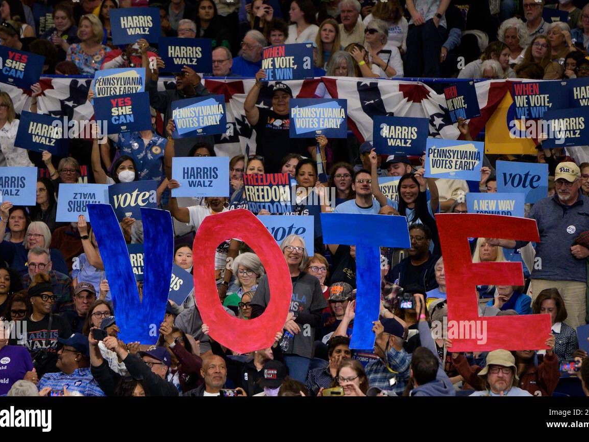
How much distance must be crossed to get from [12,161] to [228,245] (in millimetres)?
2768

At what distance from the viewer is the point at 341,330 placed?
889cm

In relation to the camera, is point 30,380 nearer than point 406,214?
Yes

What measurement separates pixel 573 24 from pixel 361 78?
323 cm

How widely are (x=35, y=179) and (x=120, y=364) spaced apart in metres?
2.82

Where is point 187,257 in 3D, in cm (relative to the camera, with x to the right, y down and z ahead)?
(-93, 31, 1050)

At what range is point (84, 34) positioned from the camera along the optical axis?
13.2 m

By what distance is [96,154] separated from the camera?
12.1 meters

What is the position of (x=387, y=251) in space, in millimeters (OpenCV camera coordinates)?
(823, 271, 10687)

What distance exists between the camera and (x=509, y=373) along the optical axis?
826cm

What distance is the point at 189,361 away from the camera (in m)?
9.09

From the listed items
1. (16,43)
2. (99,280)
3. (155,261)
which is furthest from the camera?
(16,43)

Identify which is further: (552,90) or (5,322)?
(552,90)

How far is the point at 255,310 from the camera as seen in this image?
9.42m

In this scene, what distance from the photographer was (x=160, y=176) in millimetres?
11859

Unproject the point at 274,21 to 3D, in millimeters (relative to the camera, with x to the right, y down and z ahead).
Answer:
(-219, -2180, 13198)

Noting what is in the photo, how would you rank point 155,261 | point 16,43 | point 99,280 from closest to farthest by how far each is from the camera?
1. point 155,261
2. point 99,280
3. point 16,43

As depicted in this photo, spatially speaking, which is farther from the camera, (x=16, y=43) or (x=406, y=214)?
(x=16, y=43)

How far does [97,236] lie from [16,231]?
9.72 feet

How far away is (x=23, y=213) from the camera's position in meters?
11.5

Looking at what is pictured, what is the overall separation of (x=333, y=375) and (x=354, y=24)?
5671 mm

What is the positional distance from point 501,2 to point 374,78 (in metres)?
2.94

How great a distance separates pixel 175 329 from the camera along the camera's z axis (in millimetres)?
9409
